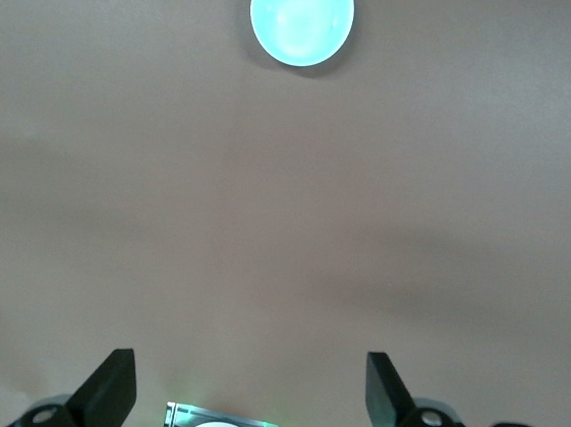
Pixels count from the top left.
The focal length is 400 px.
distance camera pixel [254, 136]
Report lengths in centimetres. A rough figure will do. Leave out the unit. 54
Can you tell how far pixel [100, 214] is from the camera? Report lengths in centimetres. A rough figure will do. Leave out the unit. 58
Could you estimate how far pixel [186, 62] is from the camera? Report lengths in centimetres. A rough figure will do. Leave out the unit. 52
How far apart, point to point, are the blue bowl at [301, 15] and pixel [182, 20]? Report lengths in centimetres. A rough figure will do. Leave out the unit. 15
